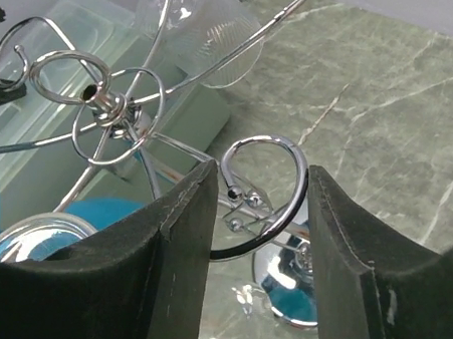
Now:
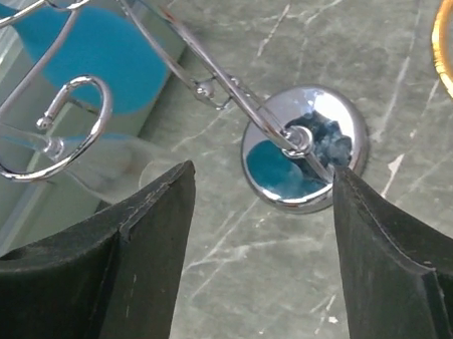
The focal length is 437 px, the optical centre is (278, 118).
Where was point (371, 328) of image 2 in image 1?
on the gripper
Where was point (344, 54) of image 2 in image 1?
[387, 162]
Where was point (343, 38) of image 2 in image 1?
[388, 144]
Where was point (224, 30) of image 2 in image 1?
[269, 110]
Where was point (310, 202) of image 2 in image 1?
hidden
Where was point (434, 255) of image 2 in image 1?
on the gripper
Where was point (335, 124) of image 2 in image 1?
hidden
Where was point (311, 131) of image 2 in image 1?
hidden
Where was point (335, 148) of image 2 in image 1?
hidden
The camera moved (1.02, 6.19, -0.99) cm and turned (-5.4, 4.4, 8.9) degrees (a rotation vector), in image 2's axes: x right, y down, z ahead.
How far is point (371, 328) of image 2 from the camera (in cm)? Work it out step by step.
Match in image 1: it moves with the camera, so can't triangulate
Depth by eye ≈ 8.7 cm
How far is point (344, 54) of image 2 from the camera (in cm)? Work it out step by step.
Match in image 1: (387, 162)
Lens distortion: small
Corrected for the turn = (387, 162) rotated by (5.4, -4.4, -8.9) degrees = (354, 106)
Shift in y = 106 − 54 = 52 px
Pixels from centre = 106 − 118 = -12 px
Depth = (focal length × move down − pixels from centre × move ahead) ÷ shift = (437 × 6.19 − (-12) × (-0.99)) ÷ 52 = (2705.03 − 11.88) ÷ 52 = 2693.15 ÷ 52 = 51.8 cm
